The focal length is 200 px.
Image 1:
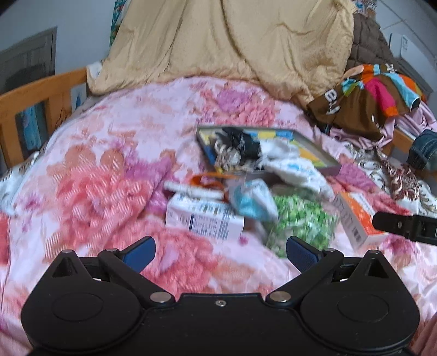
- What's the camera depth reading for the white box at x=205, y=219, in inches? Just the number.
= 11.1
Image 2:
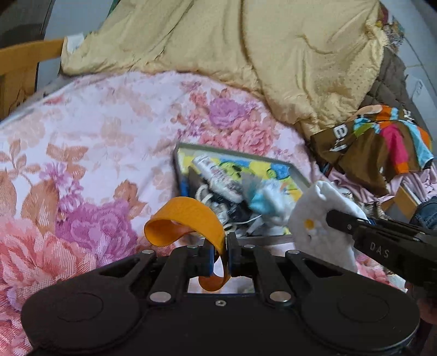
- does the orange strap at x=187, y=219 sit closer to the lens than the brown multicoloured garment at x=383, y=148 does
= yes
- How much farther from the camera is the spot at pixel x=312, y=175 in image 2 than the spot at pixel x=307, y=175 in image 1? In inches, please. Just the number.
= 10.8
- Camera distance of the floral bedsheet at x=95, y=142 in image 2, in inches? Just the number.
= 10.2
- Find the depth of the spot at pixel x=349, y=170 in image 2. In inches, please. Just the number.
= 21.6
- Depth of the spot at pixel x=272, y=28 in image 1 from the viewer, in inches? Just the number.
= 32.1
